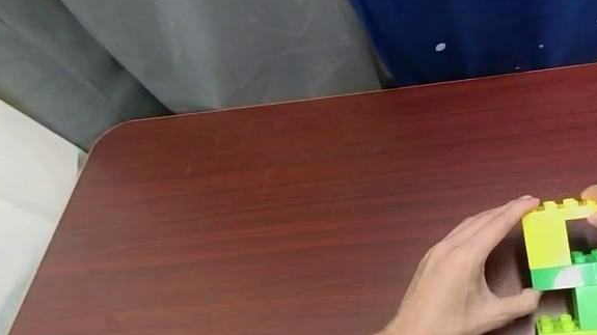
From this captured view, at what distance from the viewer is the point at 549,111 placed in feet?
1.555

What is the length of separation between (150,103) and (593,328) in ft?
2.080

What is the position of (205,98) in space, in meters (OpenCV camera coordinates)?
(-0.108, -0.095, 0.669)

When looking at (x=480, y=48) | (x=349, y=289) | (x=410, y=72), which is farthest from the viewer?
(x=410, y=72)

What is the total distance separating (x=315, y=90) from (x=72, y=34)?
293 mm

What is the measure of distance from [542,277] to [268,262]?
0.269m

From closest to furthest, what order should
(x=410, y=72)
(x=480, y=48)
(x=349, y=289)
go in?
(x=349, y=289) < (x=480, y=48) < (x=410, y=72)

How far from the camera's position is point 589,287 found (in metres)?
0.320

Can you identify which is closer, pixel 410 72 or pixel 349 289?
pixel 349 289

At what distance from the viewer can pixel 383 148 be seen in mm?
531

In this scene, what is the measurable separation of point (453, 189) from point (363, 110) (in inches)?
6.43

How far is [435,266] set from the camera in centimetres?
33.2

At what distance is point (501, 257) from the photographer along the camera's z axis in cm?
39.9

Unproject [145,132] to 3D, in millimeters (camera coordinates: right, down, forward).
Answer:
(-178, -48, 686)

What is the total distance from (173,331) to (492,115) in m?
0.390

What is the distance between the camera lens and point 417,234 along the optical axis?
45.8cm

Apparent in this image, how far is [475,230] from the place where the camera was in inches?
13.03

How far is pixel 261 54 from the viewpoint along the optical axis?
0.558 metres

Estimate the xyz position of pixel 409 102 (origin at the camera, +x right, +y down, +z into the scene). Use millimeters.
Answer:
(124, -83, 555)

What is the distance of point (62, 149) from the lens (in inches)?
28.29

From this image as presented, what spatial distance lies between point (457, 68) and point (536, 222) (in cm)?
26.9

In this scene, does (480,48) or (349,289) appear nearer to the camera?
(349,289)
